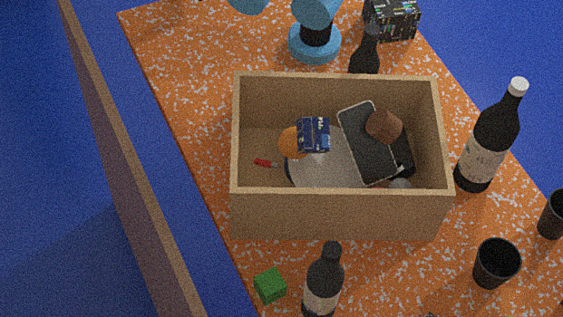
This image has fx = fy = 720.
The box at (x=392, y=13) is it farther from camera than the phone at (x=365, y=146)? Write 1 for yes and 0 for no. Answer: 1
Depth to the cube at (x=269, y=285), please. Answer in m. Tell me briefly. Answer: Around 1.24 m.
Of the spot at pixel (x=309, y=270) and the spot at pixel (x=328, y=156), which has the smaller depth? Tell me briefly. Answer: The spot at pixel (x=309, y=270).
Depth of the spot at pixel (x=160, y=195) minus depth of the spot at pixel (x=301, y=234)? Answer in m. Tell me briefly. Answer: About 0.97 m.
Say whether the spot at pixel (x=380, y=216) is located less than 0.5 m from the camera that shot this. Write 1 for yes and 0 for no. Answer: 0
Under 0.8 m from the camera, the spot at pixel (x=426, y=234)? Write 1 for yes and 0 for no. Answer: 0
